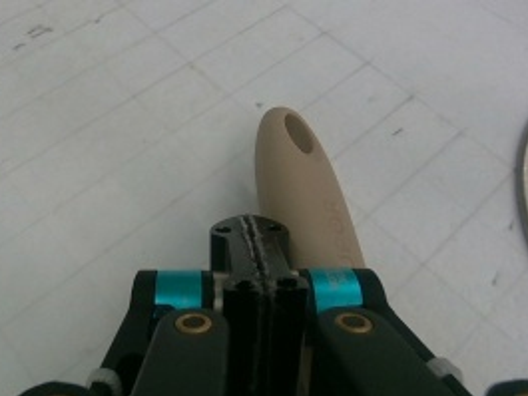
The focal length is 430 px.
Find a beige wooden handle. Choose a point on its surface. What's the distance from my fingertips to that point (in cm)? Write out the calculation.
Where the fingertips would meet: pixel (235, 263), depth ≈ 11.2 cm
Beige wooden handle: pixel (299, 194), depth ≈ 9.5 cm
Ahead = object depth - fingertip depth = 9.5 - 11.2 = -1.7 cm
Right of the fingertips ≈ 1.3 cm
Down from the fingertips ≈ -1.6 cm
Straight-line distance = sqrt(ahead^2 + right^2 + down^2) = sqrt((-1.7)^2 + 1.3^2 + (-1.6)^2) = 2.7 cm
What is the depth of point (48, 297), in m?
0.110
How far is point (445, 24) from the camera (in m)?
0.161
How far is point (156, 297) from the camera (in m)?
0.075
